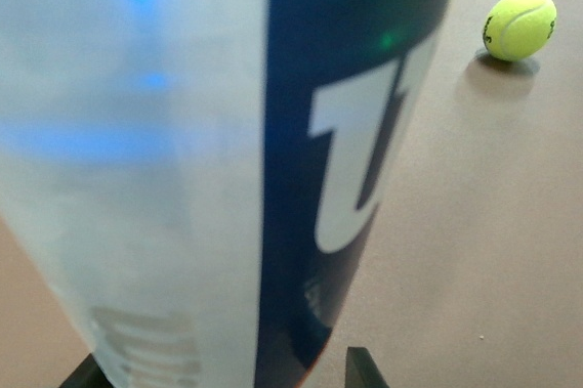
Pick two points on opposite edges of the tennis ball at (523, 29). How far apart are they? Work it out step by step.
True size ≈ 6.6 cm
Edge pixels: (497, 3), (541, 47)
Size in the image = √((541 − 497)² + (47 − 3)²) = 62 px
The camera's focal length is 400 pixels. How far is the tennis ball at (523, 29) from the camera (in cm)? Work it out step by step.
Distance from the camera = focal length × true size / size in the image = 400 × 6.6 / 62 = 42.6 cm
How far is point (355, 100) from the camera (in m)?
0.070
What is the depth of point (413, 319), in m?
0.228
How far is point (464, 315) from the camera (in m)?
0.231
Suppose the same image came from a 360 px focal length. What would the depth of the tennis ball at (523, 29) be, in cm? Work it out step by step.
Distance from the camera = focal length × true size / size in the image = 360 × 6.6 / 62 = 38.3 cm
